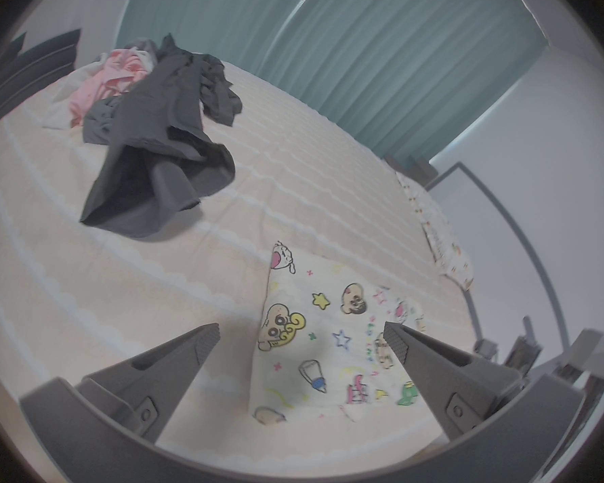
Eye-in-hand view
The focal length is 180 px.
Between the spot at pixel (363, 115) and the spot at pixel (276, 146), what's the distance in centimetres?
~125.8 cm

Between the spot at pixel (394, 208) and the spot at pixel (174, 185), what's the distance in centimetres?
~72.9 cm

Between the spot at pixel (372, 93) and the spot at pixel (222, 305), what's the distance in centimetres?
~161.9 cm

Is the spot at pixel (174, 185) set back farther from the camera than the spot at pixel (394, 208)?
No

